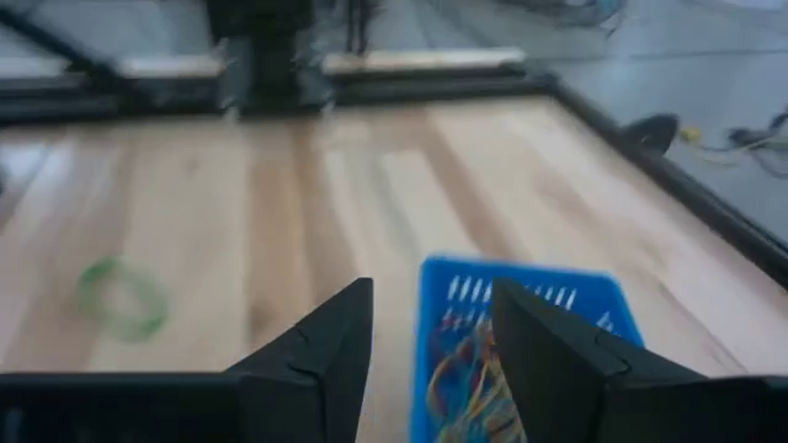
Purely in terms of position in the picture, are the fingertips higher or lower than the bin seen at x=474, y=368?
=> Higher
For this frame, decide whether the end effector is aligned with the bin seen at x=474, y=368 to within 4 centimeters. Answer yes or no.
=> No
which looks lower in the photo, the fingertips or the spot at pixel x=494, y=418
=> The spot at pixel x=494, y=418
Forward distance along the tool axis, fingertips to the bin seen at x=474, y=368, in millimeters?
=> 91
